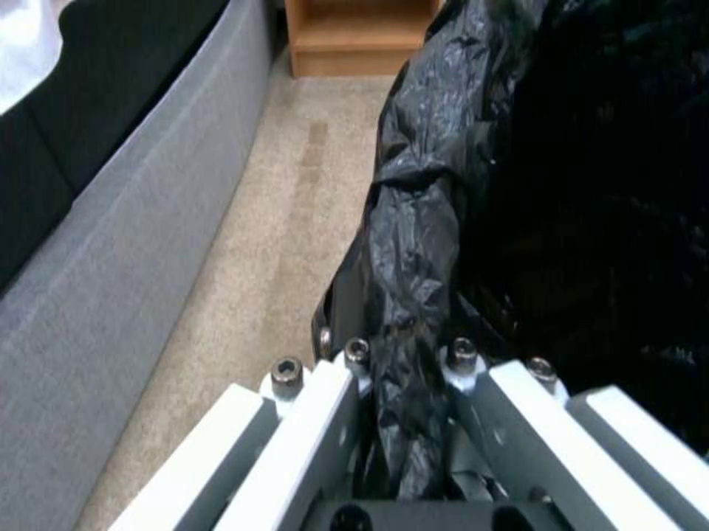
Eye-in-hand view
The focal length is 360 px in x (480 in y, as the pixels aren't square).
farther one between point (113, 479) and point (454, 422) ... Point (113, 479).
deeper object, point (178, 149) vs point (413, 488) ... Point (178, 149).
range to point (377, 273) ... 11.1 cm.
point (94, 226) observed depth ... 38.2 cm.
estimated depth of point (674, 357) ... 19.7 cm.
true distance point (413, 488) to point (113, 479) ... 45.3 cm.
